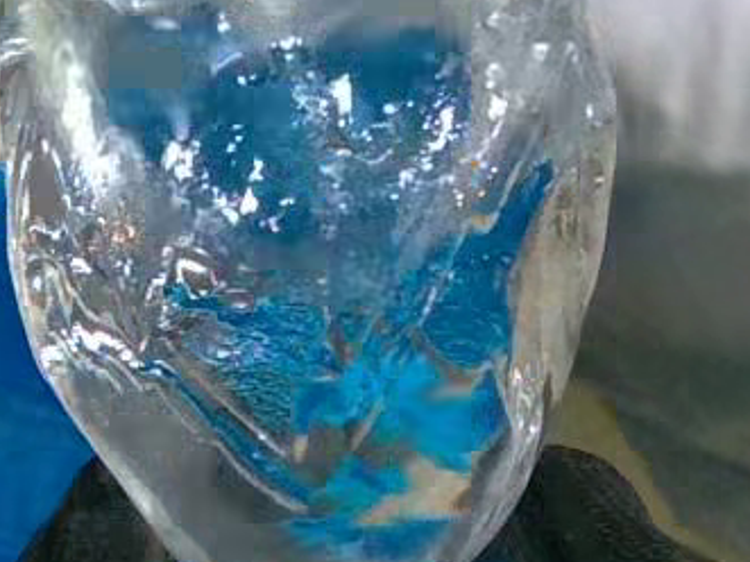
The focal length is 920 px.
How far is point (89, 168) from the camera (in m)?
0.08
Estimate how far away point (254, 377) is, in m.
0.07
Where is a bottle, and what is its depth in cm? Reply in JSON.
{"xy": [297, 259], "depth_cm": 7.3}
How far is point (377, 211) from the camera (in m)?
0.07
